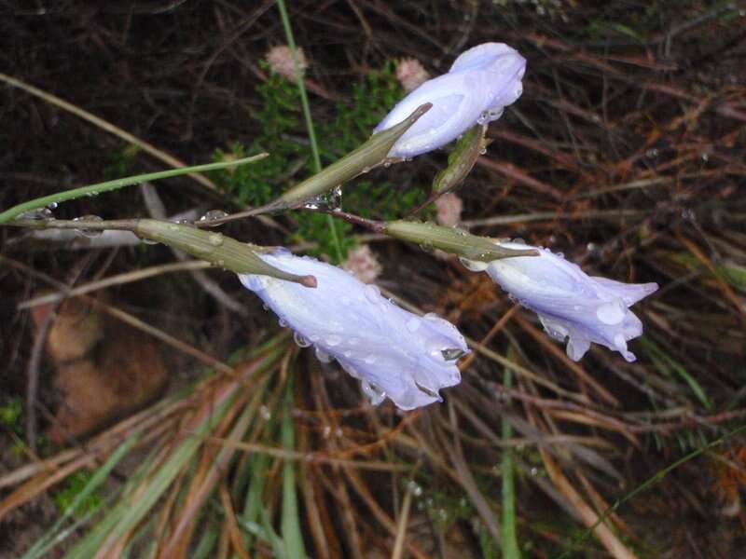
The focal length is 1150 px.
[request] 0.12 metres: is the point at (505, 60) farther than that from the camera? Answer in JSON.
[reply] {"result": true}
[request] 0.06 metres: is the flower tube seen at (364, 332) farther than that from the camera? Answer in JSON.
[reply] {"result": true}
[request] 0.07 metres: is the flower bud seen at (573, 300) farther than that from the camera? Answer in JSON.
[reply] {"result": true}
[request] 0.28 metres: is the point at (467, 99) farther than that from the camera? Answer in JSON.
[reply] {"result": false}
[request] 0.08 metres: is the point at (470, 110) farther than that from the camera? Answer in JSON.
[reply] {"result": true}
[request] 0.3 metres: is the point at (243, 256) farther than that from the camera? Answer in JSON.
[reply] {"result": false}
